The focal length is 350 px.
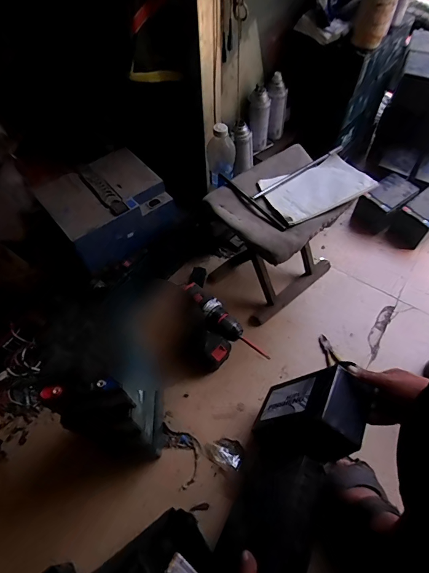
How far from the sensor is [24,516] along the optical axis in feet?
2.25

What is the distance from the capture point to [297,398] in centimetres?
61.0

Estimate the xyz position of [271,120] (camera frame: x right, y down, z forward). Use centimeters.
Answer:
(15.5, -44.4, 95.0)

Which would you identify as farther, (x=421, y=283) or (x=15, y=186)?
(x=421, y=283)

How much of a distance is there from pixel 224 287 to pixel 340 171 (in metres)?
0.41

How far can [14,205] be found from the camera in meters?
0.76

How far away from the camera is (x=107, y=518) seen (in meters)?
0.68

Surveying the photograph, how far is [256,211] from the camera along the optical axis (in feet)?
2.38

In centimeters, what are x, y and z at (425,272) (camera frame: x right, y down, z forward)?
(60.8, -4.1, 99.2)

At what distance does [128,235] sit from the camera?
29.79 inches

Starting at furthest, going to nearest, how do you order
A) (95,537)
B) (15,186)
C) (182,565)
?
(15,186) → (95,537) → (182,565)

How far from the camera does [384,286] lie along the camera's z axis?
954 millimetres

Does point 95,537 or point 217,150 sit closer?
point 95,537

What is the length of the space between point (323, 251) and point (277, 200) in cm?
33.5

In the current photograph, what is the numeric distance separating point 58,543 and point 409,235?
3.687ft

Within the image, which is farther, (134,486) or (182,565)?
(134,486)

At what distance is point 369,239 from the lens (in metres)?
1.06

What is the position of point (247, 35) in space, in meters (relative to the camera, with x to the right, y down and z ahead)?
(0.073, -0.550, 0.785)

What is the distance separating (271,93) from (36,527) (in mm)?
1098

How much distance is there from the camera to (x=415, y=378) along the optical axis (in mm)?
522

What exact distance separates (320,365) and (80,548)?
60.8 cm

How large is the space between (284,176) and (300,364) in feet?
1.43

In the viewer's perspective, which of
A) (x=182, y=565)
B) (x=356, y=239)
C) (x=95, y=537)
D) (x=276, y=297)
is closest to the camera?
(x=182, y=565)
